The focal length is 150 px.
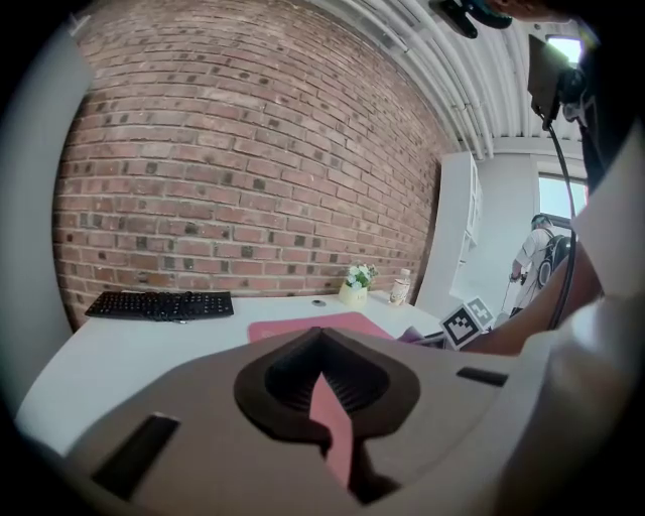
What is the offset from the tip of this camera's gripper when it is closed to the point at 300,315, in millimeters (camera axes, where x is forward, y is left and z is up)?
(364, 74, -143)

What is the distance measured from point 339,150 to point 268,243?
1.615 ft

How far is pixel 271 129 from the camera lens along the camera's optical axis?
0.430 metres

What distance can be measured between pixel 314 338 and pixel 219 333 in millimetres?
349

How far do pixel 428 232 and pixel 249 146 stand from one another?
1.425 metres

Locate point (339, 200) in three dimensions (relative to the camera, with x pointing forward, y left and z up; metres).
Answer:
(0.638, -0.079, 0.244)

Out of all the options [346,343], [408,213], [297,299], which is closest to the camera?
[346,343]

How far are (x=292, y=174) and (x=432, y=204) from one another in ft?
4.150

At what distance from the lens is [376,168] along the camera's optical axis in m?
0.709

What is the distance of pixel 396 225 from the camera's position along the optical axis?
35.19 inches

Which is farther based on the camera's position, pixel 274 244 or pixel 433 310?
pixel 433 310

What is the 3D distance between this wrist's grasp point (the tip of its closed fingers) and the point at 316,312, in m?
0.430

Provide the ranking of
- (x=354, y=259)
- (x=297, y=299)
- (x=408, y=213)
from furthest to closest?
(x=408, y=213)
(x=354, y=259)
(x=297, y=299)

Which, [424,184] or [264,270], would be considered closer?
[264,270]

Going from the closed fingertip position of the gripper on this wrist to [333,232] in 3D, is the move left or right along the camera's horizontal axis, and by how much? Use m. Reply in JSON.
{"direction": "right", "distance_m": 0.045}

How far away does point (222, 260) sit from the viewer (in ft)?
1.502

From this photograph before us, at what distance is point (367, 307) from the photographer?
0.618 m

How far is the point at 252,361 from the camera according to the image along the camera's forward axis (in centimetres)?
6.2

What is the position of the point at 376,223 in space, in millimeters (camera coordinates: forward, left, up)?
(791, -301, 178)

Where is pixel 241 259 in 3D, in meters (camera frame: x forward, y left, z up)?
(0.491, 0.275, -0.013)

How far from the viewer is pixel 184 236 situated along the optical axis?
381 mm

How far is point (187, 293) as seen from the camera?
0.374 meters

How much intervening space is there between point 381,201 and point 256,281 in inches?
28.93

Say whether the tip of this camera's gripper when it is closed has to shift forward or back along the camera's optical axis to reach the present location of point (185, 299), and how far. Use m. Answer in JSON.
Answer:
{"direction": "forward", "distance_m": 0.236}

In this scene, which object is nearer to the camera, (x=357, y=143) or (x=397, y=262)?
(x=357, y=143)

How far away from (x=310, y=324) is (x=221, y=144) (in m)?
0.631

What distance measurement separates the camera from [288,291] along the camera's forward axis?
612 millimetres
